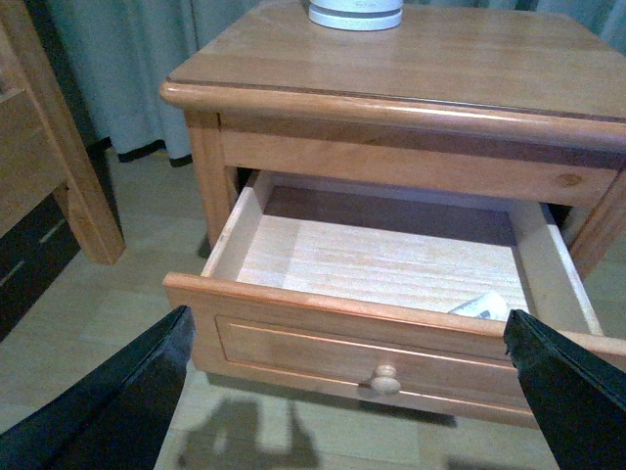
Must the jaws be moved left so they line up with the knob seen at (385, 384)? Nope
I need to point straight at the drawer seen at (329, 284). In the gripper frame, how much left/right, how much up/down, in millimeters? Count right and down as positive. 11, 209
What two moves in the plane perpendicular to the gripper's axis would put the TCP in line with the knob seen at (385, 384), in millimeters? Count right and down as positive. 53, 199
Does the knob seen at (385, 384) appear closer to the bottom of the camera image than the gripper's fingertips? Yep
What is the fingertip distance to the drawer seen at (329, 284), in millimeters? 367
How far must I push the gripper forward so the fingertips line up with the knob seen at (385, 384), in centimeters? 14.6
